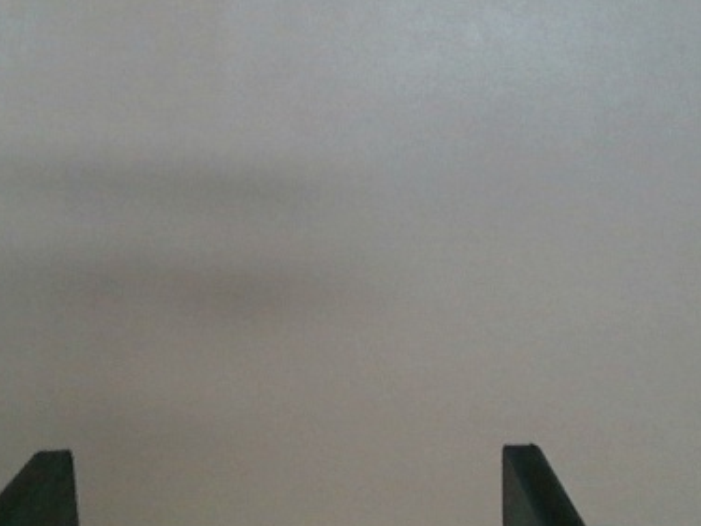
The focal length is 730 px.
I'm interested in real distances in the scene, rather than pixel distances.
The distance of pixel column 352, row 111 from pixel column 423, row 231 is about 117 millimetres.
Pixel column 219, row 68 is at a depth of 584 millimetres.
As far as I can tell, pixel column 466, row 496 is 669 millimetres from the camera.
Relative to the camera, pixel column 352, row 111 sits at a depth of 590 millimetres.
The straight-line distance between pixel column 73, row 336 and pixel column 466, row 496 is 377 millimetres.
From where the picture was taken, pixel column 453, row 345 is about 636 millimetres away.
Pixel column 131, row 264 has a depth from the camera of 625 millimetres.
